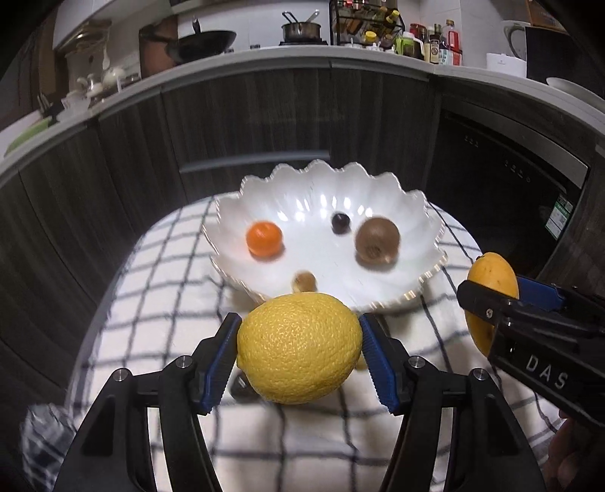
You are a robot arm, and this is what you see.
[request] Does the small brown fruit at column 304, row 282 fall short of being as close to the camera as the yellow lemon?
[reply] yes
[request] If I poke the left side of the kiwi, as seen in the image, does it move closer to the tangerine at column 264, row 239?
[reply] no
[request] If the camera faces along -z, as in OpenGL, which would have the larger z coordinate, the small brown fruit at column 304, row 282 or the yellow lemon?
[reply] the yellow lemon
